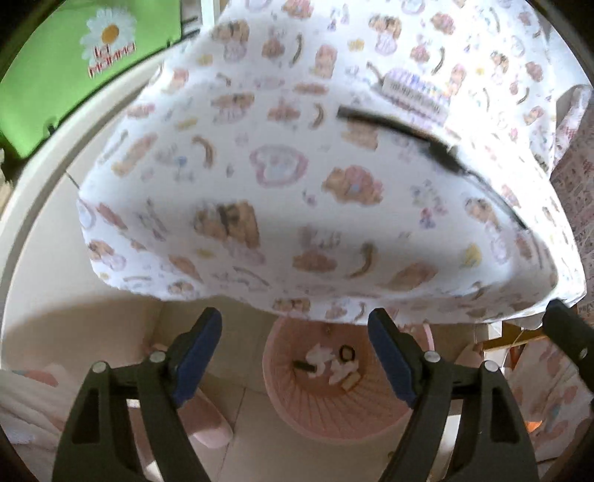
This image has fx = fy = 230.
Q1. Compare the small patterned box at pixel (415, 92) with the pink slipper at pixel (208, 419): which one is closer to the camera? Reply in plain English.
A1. From the camera's viewpoint, the closer of the small patterned box at pixel (415, 92) and the pink slipper at pixel (208, 419) is the small patterned box.

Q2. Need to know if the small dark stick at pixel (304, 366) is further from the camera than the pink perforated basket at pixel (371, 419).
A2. yes

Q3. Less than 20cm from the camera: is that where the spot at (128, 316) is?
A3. no

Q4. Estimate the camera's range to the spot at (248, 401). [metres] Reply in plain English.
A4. From where the picture was taken, the spot at (248, 401) is about 0.41m away.

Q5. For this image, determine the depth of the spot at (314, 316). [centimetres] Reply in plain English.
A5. The spot at (314, 316) has a depth from the camera of 24cm.

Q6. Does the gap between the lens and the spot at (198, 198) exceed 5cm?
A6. yes

